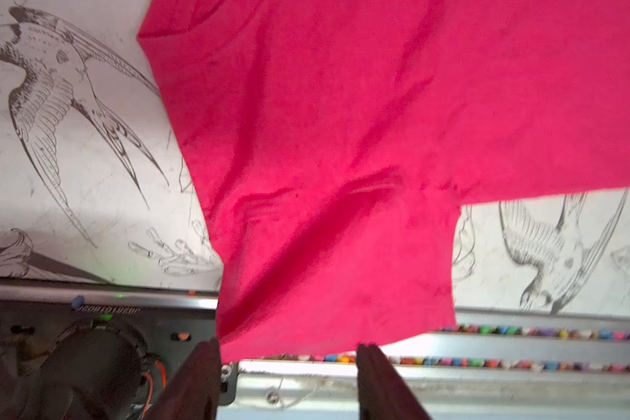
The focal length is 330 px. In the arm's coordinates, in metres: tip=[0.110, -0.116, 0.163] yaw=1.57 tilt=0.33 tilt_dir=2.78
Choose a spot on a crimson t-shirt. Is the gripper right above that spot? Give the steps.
Crimson t-shirt: pixel (411, 50)
Spot straight below the gripper: (264, 210)
Error right in the image ≈ 0.107 m
Error up in the image ≈ 0.107 m
Image right, in the arm's axes = (cos(yaw), sin(yaw)) = (cos(1.57), sin(1.57)) = (0.001, 1.000)
Image up, in the arm's axes = (-sin(yaw), cos(yaw)) = (-1.000, 0.001)
Move = error right · image right + error up · image up = 0.107 · (0.001, 1.000) + 0.107 · (-1.000, 0.001) = (-0.107, 0.107) m
Goal = tip + move = (0.110, -0.116) + (-0.107, 0.107) = (0.003, -0.009) m
Distance to move = √((-0.107)² + 0.107²) = 0.151 m
Lined up (within 0.02 m)? 0.151 ≥ 0.02, so no
